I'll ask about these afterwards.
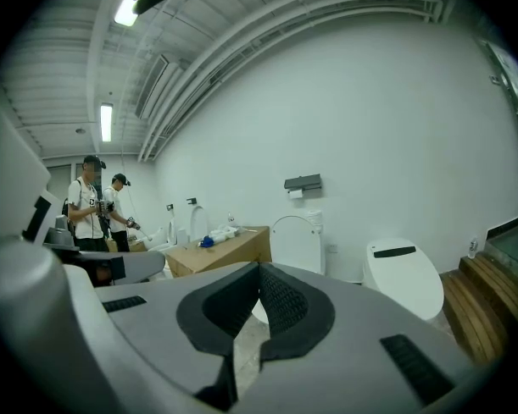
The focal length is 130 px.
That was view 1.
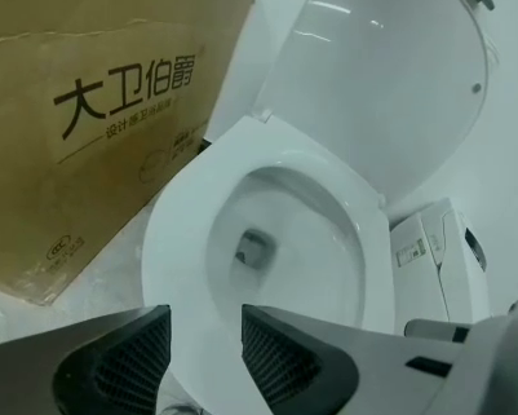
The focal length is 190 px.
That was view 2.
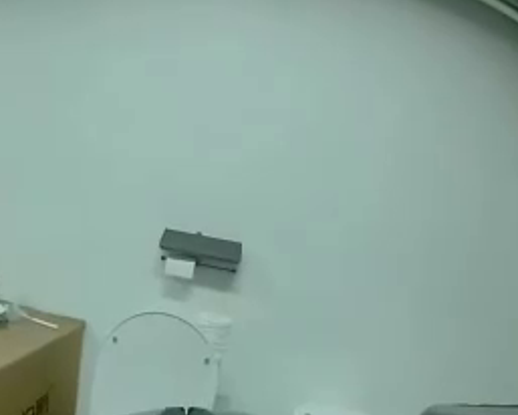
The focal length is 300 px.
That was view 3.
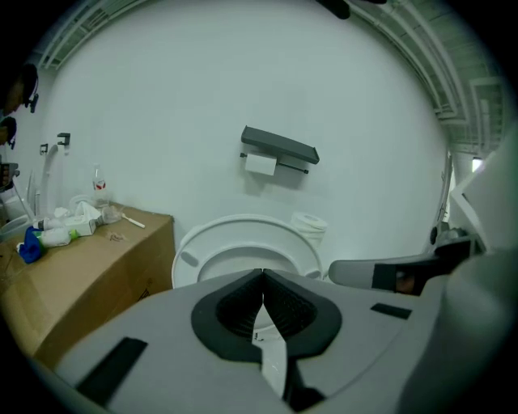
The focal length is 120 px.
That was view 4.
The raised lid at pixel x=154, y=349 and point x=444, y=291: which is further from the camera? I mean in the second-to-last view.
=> Point x=444, y=291 is more distant.
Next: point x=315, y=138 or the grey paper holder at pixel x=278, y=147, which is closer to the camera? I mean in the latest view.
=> The nearer one is the grey paper holder at pixel x=278, y=147.
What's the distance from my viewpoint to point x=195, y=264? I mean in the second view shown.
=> Somewhere near 0.17 m.
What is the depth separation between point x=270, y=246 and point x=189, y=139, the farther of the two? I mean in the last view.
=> Roughly 0.16 m.
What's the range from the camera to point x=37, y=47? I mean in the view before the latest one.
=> Approximately 1.15 m.
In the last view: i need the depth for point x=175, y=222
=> The camera is 0.51 m from point x=175, y=222.
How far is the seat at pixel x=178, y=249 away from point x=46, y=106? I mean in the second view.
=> Just about 0.23 m.
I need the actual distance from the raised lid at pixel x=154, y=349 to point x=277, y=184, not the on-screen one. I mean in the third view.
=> About 0.73 m.
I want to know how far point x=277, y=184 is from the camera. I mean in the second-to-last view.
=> Approximately 1.17 m.
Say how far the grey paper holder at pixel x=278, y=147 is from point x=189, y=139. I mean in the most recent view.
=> Roughly 0.35 m in a straight line.
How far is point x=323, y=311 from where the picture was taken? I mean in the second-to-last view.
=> Depth: 1.13 m.
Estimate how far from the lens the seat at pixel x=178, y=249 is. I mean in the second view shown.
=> Depth: 0.16 m.
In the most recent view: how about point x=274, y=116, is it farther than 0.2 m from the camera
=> yep
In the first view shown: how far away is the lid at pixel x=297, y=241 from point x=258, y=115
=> Straight line: 1.20 m.
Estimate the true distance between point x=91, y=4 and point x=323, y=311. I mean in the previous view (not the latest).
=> roughly 1.71 m
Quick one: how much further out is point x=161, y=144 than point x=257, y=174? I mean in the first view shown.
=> It's 1.28 m deeper.
